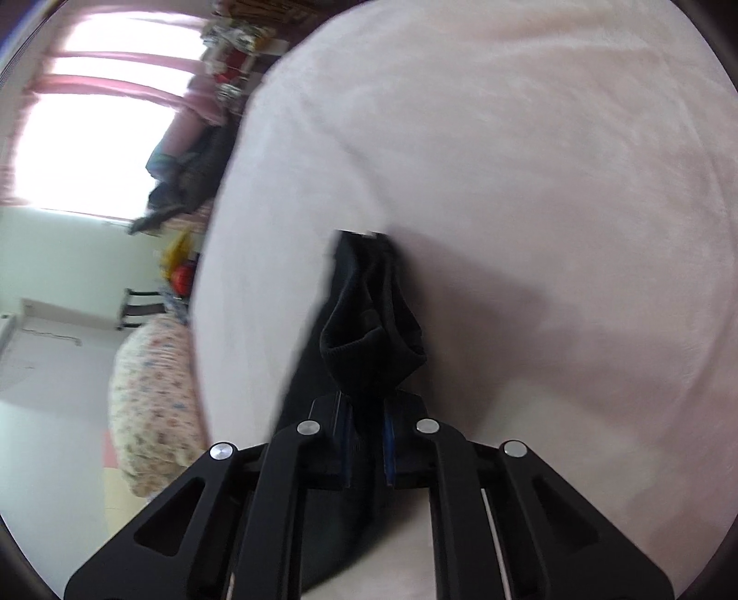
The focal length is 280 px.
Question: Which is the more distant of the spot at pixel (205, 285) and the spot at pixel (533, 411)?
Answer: the spot at pixel (205, 285)

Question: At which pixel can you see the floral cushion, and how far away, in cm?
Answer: (152, 401), 65 cm

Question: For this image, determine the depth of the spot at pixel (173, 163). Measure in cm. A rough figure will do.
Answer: 106 cm

